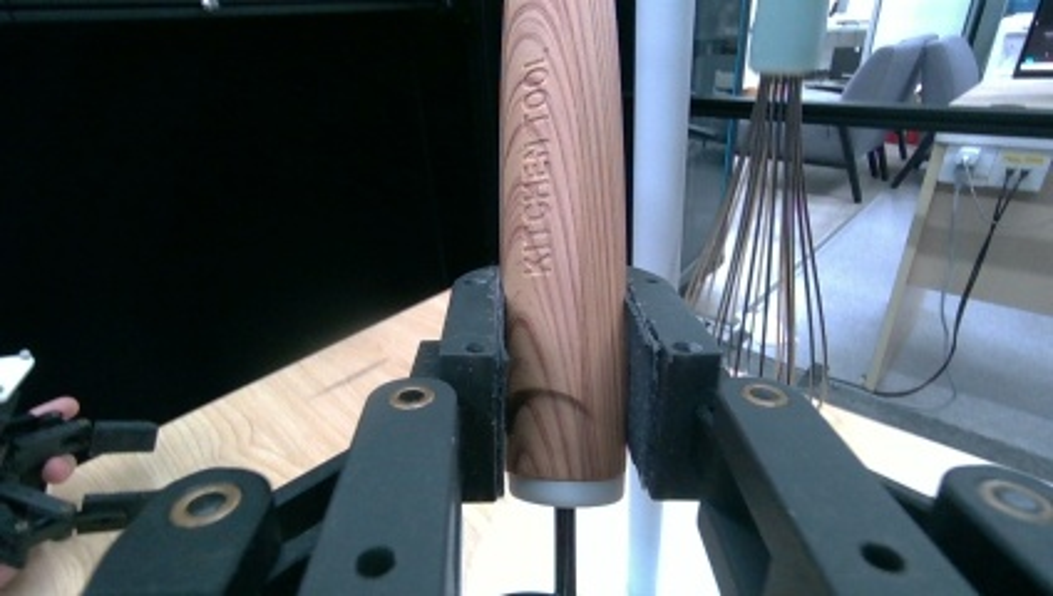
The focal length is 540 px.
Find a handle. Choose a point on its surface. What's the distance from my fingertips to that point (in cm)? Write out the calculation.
Where the fingertips would meet: at (567, 329), depth ≈ 11.2 cm
Handle: at (560, 80), depth ≈ 9.3 cm
Ahead = object depth − fingertip depth = 9.3 − 11.2 = -1.9 cm
Right of the fingertips ≈ -0.3 cm
Down from the fingertips ≈ -4.4 cm
Total distance = √(ahead² + right² + down²) = √((-1.9)² + (-0.3)² + (-4.4)²) = 4.8 cm
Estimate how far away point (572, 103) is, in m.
0.093
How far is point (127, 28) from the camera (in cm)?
88.9
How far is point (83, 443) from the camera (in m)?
0.389
